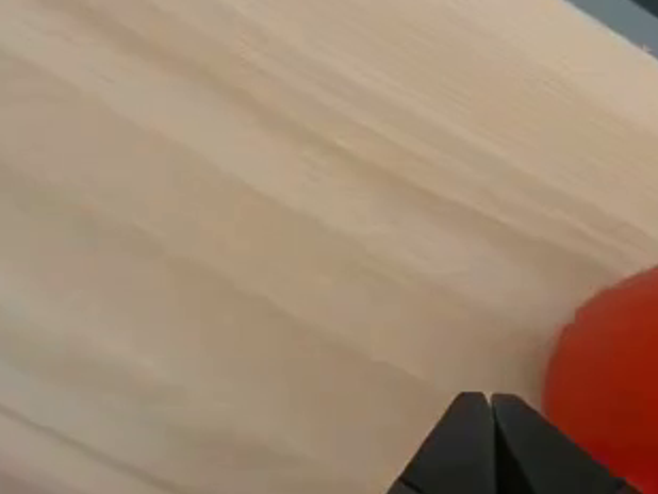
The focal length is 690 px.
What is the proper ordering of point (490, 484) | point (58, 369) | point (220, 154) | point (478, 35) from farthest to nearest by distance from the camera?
1. point (478, 35)
2. point (220, 154)
3. point (58, 369)
4. point (490, 484)

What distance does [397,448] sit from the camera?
0.201 metres

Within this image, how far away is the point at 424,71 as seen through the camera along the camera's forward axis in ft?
0.772

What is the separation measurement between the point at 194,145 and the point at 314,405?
0.085m

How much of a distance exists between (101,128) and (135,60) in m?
0.024

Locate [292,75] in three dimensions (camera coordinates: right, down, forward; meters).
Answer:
(-0.010, -0.054, 0.228)

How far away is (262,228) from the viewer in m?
0.213

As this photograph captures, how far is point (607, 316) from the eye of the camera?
0.188 metres

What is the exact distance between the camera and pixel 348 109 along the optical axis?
0.228m

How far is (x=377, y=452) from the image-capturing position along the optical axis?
200 mm

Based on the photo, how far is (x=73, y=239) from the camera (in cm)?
20.5

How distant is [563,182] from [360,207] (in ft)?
0.237

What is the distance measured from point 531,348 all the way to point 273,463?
0.287 ft

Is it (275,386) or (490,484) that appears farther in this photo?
(275,386)

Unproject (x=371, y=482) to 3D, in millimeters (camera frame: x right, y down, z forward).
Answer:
(13, 69, 197)

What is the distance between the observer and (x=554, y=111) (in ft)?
0.783

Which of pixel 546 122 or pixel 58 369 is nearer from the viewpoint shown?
pixel 58 369

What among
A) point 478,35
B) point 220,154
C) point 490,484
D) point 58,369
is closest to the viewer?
point 490,484

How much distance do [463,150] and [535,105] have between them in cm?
3.4

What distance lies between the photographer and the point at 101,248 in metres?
0.205

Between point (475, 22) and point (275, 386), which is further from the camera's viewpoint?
point (475, 22)

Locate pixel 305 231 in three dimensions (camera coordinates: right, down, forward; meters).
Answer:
(-0.006, -0.004, 0.215)

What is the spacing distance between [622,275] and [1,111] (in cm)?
19.7
